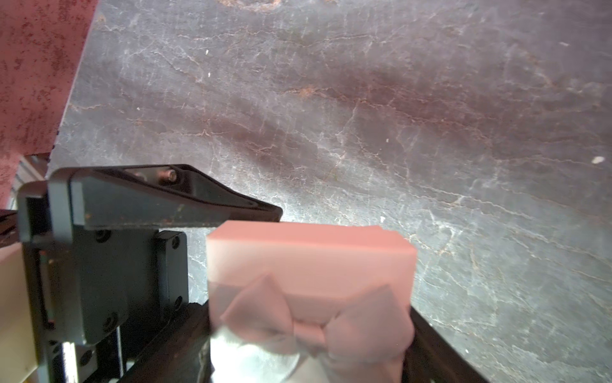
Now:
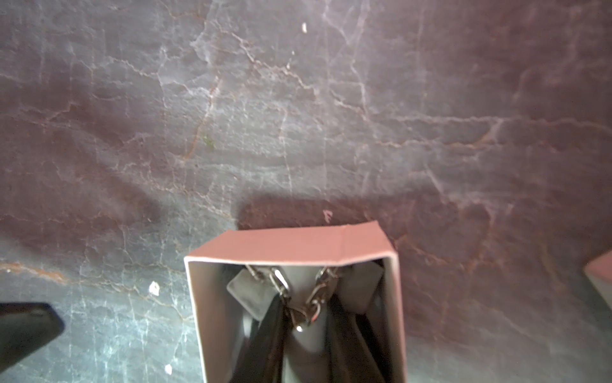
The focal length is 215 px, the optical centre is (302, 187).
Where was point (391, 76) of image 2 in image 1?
[420, 168]
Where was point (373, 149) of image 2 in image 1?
[407, 196]
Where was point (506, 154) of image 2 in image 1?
[462, 210]
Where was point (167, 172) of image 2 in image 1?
[313, 185]
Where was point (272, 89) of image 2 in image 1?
[368, 161]
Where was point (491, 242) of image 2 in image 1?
[450, 244]
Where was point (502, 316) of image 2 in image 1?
[450, 275]
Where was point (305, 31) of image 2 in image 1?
[387, 141]
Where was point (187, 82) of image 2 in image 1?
[330, 150]
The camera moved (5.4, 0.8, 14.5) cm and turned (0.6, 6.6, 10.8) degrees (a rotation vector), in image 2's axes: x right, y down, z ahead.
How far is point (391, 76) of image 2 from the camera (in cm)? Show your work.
Match in image 1: (420, 168)
Lens distortion: small, but non-square pixels can throw off triangulation
Estimated depth: about 9.2 cm
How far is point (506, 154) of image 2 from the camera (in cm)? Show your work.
Match in image 1: (462, 210)
Lens distortion: small
With the camera's turn undone = (462, 210) rotated by (-0.6, -6.6, -10.8) degrees = (428, 185)
Disparity in x = 428 - 506 = -78 px
Pixels from centre = 428 - 302 = 126 px
Depth = (focal length * move right - pixels from centre * move ahead) / disparity = (215 * 5.4 - 126 * 14.5) / (-78) = (1161 - 1827) / (-78) = -666 / (-78) = 8.5 cm
